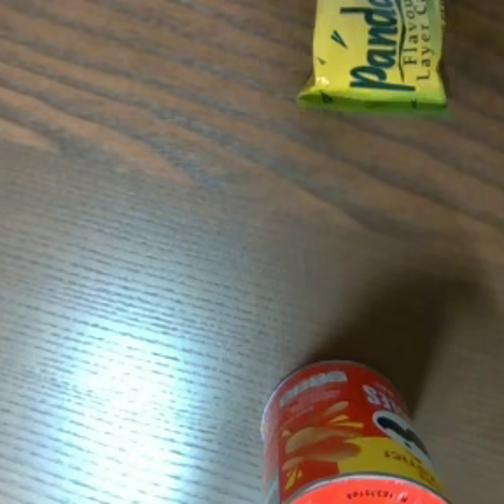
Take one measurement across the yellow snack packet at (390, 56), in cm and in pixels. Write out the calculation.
Physical span ~ 4.6 cm
Edge pixels: (315, 56), (440, 56)
Span in pixels = 440 - 315 = 125 px
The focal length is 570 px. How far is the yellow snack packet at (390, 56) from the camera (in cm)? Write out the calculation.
Depth = focal length * physical span / span in pixels = 570 * 4.6 / 125 = 21.0 cm
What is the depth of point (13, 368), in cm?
27.2
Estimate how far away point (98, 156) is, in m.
0.242
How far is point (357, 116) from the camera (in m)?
0.230
